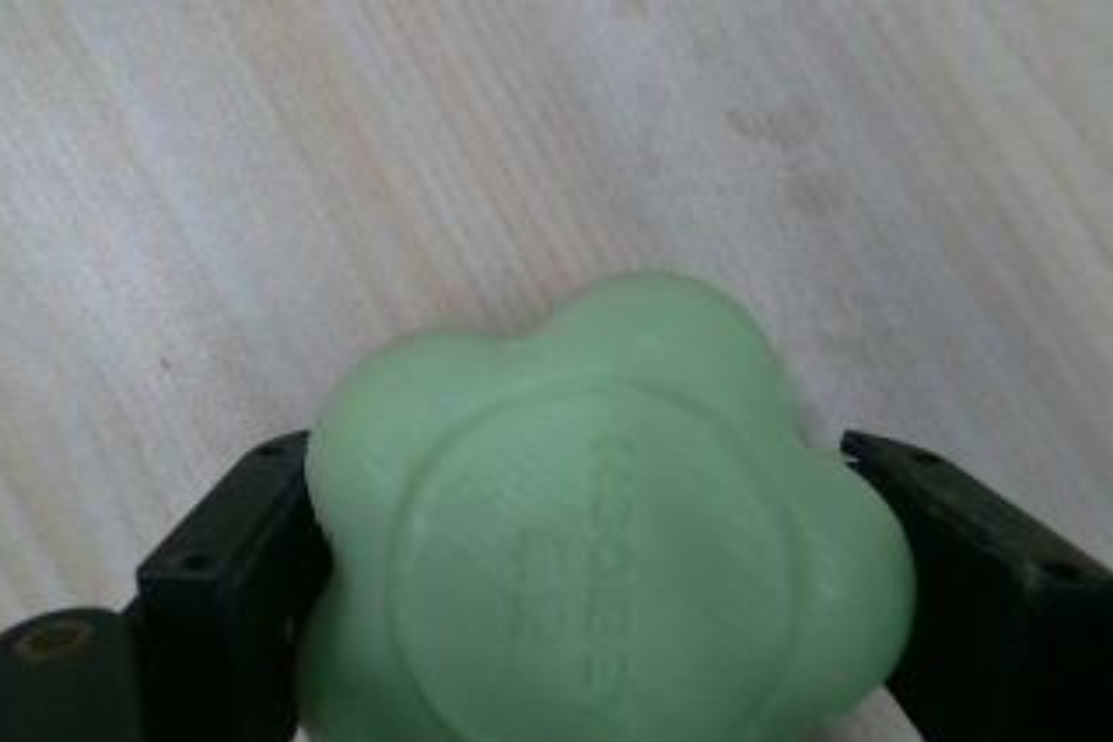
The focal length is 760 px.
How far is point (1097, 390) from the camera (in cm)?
10.8
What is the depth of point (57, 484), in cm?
10.8
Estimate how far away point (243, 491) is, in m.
0.077
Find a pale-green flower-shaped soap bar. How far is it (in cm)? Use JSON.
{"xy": [617, 603], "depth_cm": 6.4}
